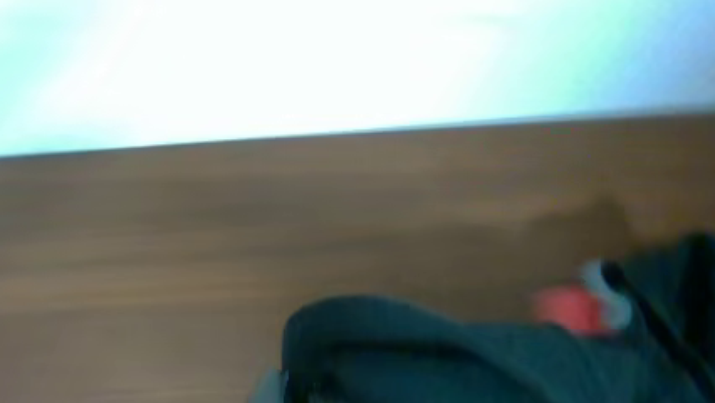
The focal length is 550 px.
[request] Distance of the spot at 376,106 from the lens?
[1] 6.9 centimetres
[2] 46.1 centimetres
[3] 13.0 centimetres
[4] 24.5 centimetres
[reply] [2]
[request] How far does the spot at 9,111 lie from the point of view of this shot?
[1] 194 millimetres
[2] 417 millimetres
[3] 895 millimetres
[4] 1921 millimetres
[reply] [2]
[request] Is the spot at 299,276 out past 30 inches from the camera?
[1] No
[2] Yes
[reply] [1]
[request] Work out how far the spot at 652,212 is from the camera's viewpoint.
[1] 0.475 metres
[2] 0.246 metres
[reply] [1]
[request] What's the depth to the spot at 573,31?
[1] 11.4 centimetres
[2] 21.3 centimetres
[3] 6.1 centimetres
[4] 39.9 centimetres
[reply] [4]
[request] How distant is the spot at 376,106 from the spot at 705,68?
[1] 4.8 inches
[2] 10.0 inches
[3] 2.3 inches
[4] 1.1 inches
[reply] [2]
